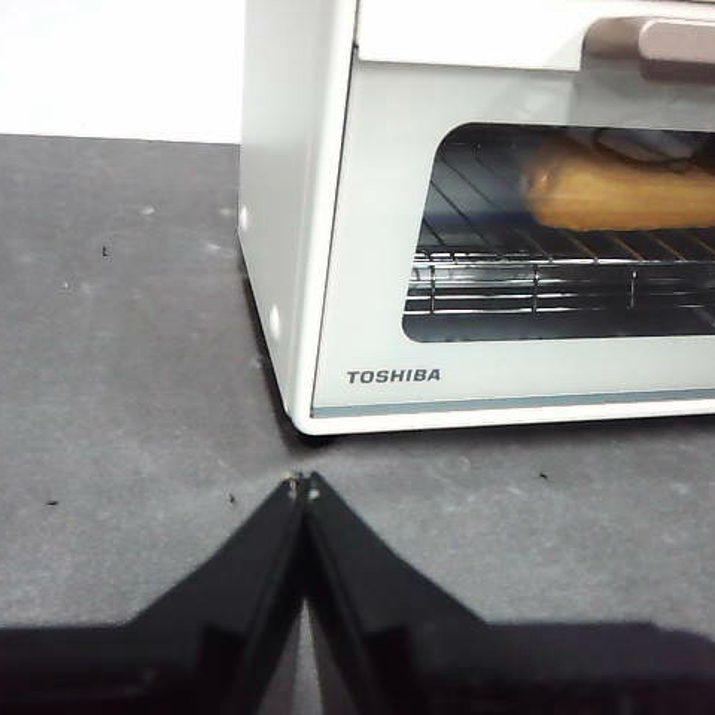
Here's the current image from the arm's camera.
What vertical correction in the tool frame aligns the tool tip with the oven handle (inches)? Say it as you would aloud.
Three inches up.
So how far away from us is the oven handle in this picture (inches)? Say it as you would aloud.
Eight inches.
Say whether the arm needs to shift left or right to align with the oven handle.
Right.
